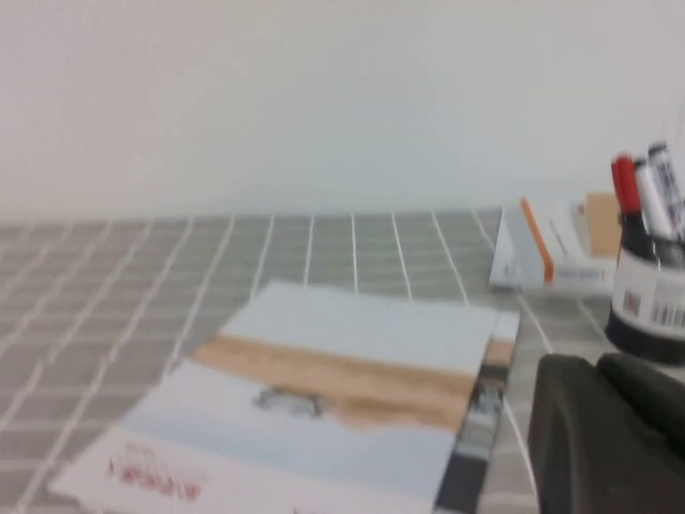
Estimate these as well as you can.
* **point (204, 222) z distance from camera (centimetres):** 77.1
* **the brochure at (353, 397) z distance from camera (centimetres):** 44.1
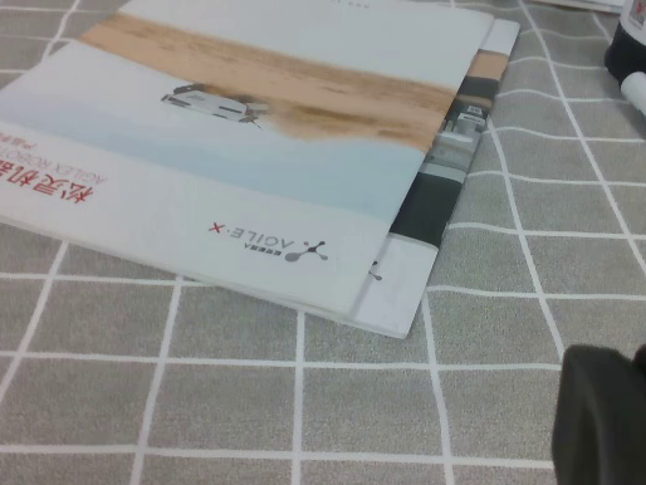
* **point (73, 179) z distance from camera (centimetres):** 34.2
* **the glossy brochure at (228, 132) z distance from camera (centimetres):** 37.4
